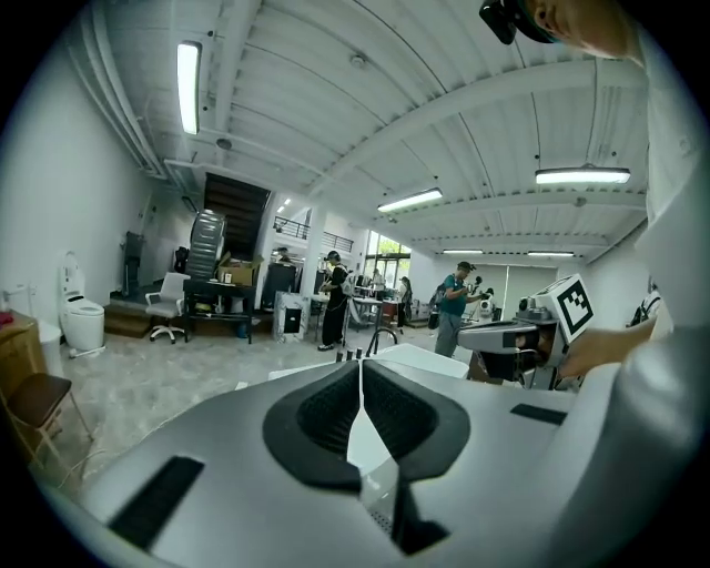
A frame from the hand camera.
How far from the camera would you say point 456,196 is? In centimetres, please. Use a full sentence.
The distance from the camera to point 456,196 is 261.5 centimetres.

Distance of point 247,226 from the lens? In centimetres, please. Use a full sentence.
Along the camera's viewing axis, point 247,226 is 336.7 centimetres out.

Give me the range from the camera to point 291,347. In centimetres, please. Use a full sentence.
The camera is separated from point 291,347 by 250.7 centimetres.

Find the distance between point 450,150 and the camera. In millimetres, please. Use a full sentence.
Point 450,150 is at a depth of 1625 millimetres.

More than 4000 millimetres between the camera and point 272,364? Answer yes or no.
No

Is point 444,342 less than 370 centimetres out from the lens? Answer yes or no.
Yes

